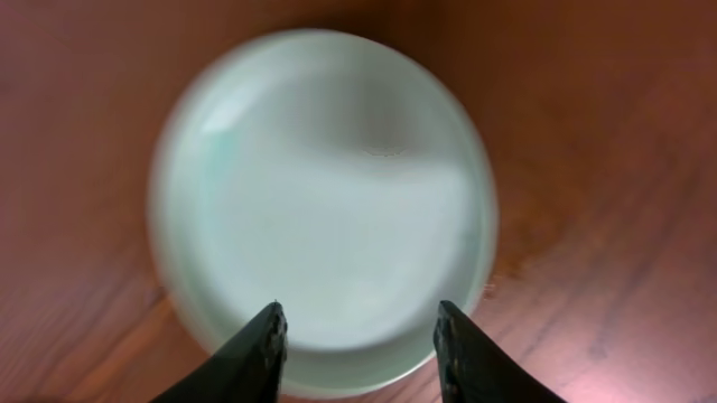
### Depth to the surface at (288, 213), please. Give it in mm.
214mm

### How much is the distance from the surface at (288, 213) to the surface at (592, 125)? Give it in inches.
6.4in

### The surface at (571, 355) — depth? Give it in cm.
17.5cm

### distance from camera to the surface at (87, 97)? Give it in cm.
26.1cm

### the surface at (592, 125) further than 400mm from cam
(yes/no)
no

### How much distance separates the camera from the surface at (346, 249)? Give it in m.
0.205m

